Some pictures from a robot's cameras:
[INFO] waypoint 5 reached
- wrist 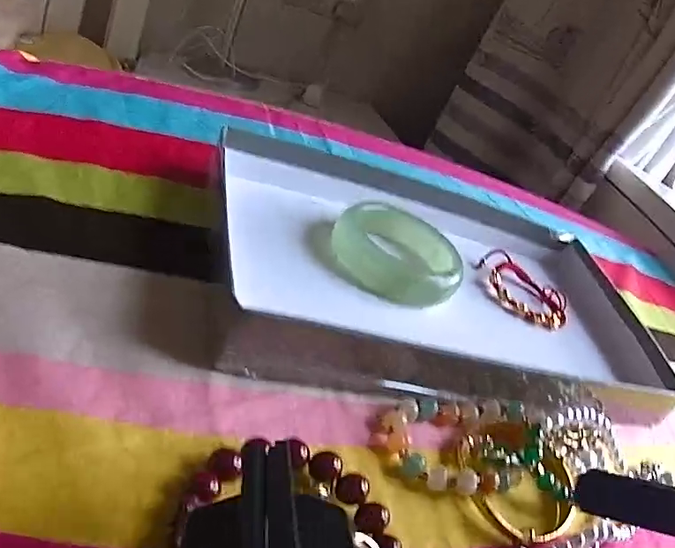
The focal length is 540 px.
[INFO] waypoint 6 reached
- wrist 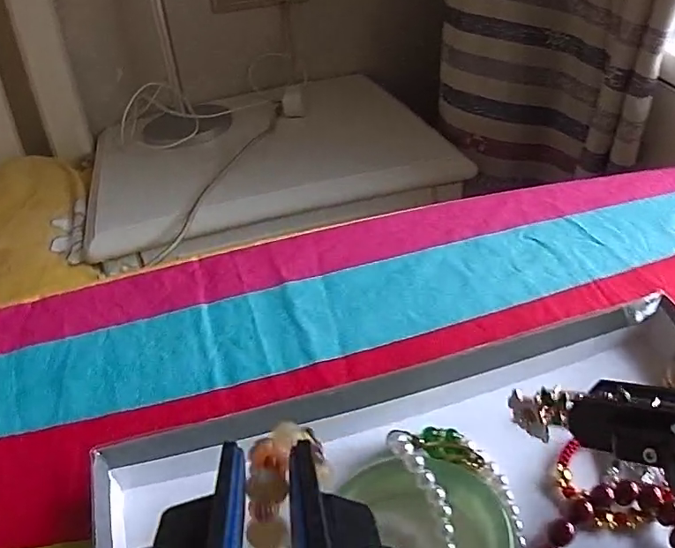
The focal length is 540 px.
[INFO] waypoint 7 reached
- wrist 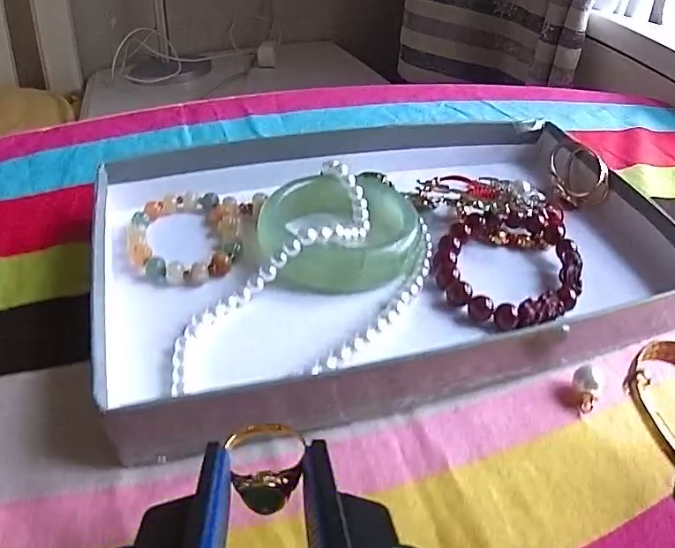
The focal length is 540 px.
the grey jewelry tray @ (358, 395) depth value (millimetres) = 177
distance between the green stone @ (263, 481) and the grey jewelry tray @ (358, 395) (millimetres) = 62
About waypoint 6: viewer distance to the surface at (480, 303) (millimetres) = 303
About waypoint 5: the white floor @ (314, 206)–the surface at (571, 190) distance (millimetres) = 590
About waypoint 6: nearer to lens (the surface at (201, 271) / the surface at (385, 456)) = surface at (385, 456)
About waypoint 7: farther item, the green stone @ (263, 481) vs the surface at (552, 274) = surface at (552, 274)
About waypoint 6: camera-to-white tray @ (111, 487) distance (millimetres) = 194
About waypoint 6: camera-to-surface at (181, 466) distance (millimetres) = 210
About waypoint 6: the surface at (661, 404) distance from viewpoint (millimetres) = 148
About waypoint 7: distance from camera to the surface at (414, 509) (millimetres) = 164
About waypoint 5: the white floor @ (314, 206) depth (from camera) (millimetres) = 336
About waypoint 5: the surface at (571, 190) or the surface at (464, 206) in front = surface at (464, 206)
